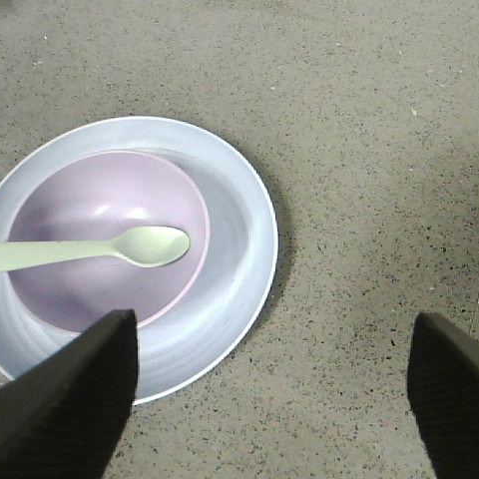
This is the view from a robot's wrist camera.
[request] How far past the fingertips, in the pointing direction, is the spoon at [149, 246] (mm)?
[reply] About 231 millimetres along the axis.
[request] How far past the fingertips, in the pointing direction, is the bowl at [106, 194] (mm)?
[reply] About 259 millimetres along the axis.
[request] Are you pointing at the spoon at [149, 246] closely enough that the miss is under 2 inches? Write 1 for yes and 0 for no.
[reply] 0
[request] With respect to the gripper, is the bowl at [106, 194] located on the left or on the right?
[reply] Confirmed: left.
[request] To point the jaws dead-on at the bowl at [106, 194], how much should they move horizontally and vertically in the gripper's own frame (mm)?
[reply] Aligning the claw with the bowl at [106, 194] in the tool frame takes 127 millimetres to the left and 44 millimetres down.
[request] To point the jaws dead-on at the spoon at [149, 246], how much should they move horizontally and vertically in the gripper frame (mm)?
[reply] The gripper should go 92 millimetres to the left and 76 millimetres down.
